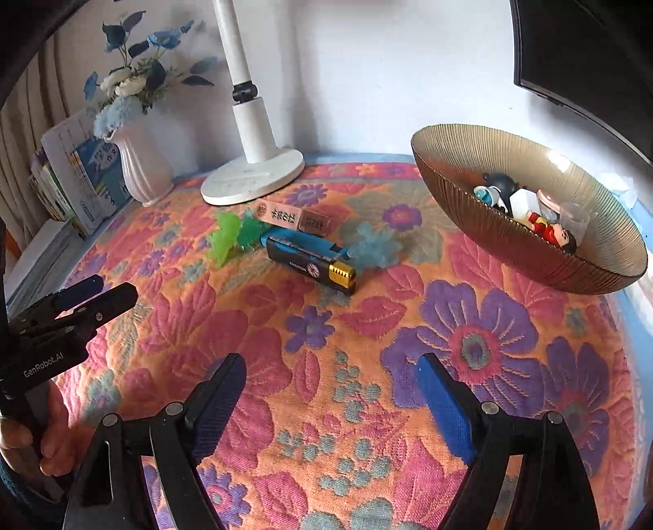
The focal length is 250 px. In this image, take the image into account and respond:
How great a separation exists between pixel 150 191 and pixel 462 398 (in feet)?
1.637

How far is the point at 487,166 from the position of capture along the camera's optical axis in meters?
0.250

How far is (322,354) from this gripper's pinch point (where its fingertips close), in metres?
0.022

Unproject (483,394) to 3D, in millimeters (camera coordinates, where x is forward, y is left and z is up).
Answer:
(117, -89, -61)

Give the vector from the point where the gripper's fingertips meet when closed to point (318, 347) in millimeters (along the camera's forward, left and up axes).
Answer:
(24, 8, 0)

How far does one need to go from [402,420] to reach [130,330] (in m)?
0.233

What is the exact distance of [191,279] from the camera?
0.683ft

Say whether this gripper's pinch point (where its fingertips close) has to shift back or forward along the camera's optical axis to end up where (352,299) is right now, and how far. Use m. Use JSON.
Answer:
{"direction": "forward", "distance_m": 0.045}

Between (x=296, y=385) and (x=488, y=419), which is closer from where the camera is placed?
(x=488, y=419)

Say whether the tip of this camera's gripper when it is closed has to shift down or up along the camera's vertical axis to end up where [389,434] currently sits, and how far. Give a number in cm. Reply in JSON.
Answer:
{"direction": "down", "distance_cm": 4.0}

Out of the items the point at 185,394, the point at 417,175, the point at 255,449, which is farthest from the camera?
the point at 417,175

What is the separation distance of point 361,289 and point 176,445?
5.94 inches

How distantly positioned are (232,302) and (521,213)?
28.2 centimetres

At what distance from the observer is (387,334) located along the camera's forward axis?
0.153m

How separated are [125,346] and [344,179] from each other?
30.4 centimetres

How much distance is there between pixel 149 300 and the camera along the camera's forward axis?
0.200m

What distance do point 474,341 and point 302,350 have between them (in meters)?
0.111

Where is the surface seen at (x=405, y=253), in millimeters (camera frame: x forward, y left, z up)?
(197, -62, 29)

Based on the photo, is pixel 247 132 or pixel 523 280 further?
pixel 247 132

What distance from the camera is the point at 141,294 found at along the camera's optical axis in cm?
20.7

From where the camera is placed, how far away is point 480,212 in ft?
0.407

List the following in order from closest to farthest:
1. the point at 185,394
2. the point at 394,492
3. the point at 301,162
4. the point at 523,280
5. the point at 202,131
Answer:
the point at 394,492 → the point at 185,394 → the point at 523,280 → the point at 301,162 → the point at 202,131

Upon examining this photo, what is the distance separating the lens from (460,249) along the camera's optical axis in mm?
193

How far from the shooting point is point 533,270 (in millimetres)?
123

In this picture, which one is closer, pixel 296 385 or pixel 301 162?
pixel 296 385

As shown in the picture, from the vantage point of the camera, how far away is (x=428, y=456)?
101 mm

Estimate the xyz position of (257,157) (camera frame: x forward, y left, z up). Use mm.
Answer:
(330, 107, 197)
